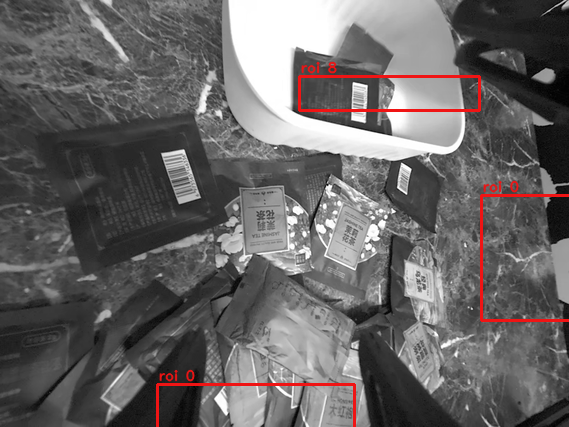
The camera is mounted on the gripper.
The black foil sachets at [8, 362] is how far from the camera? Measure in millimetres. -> 121 mm.
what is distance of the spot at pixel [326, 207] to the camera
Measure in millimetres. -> 219 mm.
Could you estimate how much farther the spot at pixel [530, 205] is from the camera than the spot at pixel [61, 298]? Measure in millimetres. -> 311 mm.
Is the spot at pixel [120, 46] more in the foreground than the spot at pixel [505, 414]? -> Yes.
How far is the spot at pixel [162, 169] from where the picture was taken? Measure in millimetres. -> 164 mm.
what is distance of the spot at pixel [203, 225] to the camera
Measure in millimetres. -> 173 mm.
